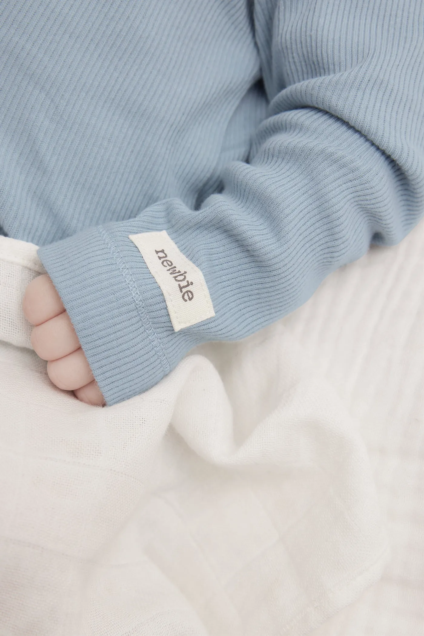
Do you think the sleeve cuff or the white fabric label is bigger in real life? Reply in plain English.
I'd go with the sleeve cuff.
